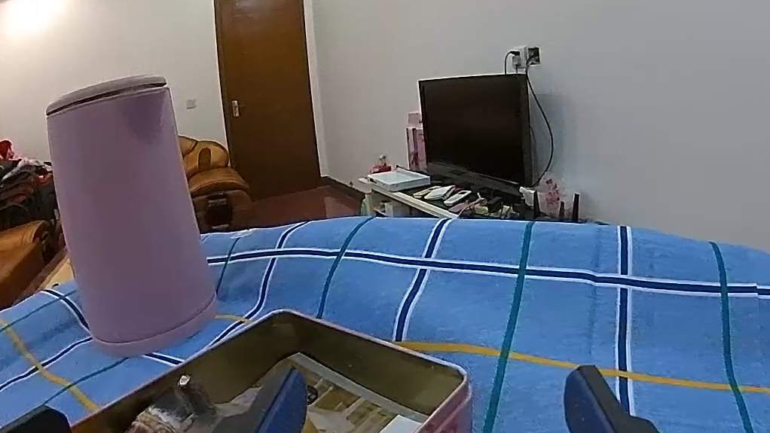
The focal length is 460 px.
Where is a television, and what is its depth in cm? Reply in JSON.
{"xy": [475, 118], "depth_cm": 192.9}
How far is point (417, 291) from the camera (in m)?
0.35
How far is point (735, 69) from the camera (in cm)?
102.4
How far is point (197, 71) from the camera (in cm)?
362.3
